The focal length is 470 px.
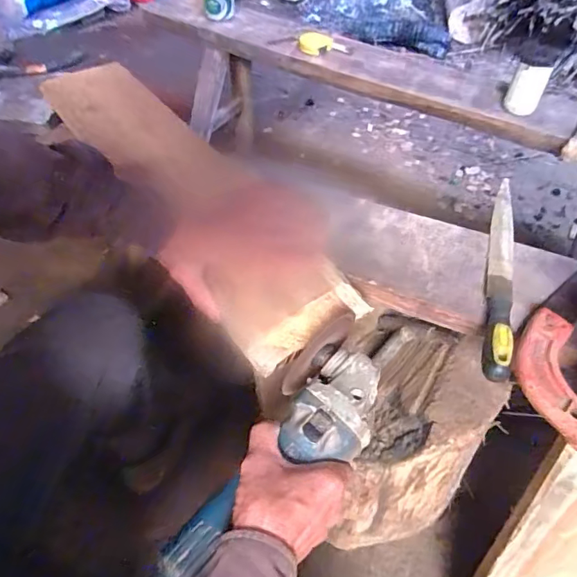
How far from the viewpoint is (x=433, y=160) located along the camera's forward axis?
1486mm

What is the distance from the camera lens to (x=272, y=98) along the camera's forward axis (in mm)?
1702

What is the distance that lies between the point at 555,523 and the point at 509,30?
6.190ft

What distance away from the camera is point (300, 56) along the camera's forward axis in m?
0.920

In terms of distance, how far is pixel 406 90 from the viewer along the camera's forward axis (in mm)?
839

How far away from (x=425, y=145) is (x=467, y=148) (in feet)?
0.456

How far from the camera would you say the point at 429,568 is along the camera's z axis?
0.784 metres

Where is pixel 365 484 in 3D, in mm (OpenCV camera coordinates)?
(99, 251, 600)

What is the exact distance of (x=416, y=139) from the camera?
1.551m

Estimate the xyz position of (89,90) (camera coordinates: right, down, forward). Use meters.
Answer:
(-0.311, -0.309, 0.731)

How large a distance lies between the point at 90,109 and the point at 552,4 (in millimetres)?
1702

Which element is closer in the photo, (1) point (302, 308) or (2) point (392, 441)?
(1) point (302, 308)

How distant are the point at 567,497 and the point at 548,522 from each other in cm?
4.6

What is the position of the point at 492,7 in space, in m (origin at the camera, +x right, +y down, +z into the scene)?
(0.776, -1.070, 1.778)

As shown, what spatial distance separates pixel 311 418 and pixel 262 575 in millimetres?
129

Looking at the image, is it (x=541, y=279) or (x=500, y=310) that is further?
(x=541, y=279)

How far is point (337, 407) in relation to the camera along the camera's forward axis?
412 mm

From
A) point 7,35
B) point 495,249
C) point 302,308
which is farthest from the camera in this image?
point 7,35

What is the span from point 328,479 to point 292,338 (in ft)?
0.457

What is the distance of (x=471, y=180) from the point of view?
1.409m

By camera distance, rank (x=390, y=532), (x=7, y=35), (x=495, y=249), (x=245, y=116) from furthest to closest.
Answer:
(x=7, y=35), (x=245, y=116), (x=390, y=532), (x=495, y=249)

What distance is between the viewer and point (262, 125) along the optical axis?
1.596 meters
